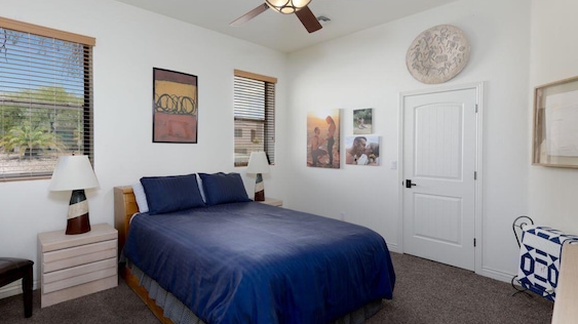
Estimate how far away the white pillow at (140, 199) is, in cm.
320.7
